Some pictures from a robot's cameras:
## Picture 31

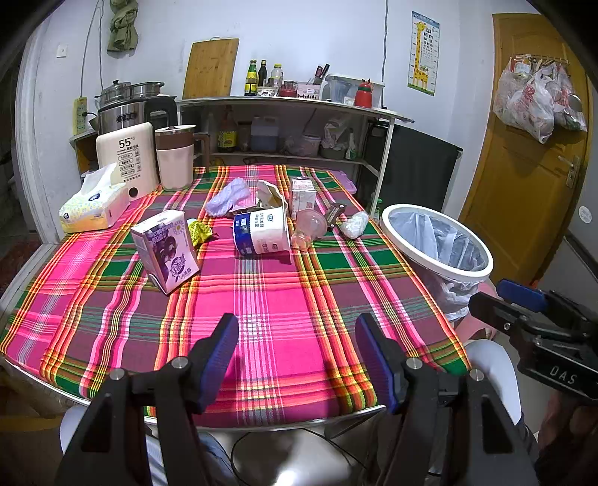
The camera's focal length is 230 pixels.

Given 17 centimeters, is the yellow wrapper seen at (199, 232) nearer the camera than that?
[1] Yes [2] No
[2] No
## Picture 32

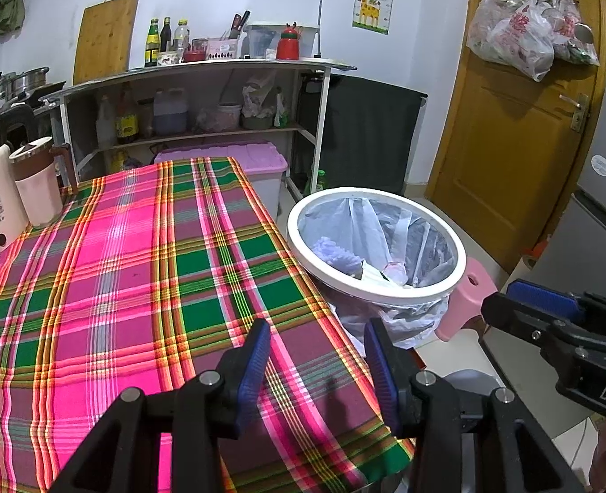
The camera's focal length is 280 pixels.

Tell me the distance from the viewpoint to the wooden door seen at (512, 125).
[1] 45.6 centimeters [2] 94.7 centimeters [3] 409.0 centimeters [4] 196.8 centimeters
[2] 94.7 centimeters
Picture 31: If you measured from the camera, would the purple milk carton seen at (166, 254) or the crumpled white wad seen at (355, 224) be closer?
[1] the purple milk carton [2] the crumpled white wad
[1] the purple milk carton
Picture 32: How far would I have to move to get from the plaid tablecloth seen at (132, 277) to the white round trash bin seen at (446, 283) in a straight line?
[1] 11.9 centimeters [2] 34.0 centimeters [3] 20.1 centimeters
[2] 34.0 centimeters
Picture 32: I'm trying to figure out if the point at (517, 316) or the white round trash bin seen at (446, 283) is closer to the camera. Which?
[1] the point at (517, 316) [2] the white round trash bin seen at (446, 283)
[1] the point at (517, 316)
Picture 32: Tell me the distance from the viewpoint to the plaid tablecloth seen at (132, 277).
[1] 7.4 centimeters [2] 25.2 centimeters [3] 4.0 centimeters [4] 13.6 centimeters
[2] 25.2 centimeters
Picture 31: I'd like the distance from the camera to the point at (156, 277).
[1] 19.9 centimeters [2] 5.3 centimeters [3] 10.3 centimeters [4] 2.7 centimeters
[1] 19.9 centimeters
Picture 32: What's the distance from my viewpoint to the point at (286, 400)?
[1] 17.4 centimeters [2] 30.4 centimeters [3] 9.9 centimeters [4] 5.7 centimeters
[1] 17.4 centimeters
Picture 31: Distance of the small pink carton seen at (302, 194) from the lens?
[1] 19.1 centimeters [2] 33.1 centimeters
[2] 33.1 centimeters
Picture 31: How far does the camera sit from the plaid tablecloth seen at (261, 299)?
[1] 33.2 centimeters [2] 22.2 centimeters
[2] 22.2 centimeters
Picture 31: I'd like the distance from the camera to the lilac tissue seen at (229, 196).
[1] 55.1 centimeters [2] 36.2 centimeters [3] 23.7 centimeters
[2] 36.2 centimeters
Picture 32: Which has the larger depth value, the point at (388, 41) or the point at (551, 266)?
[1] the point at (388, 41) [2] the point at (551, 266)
[1] the point at (388, 41)
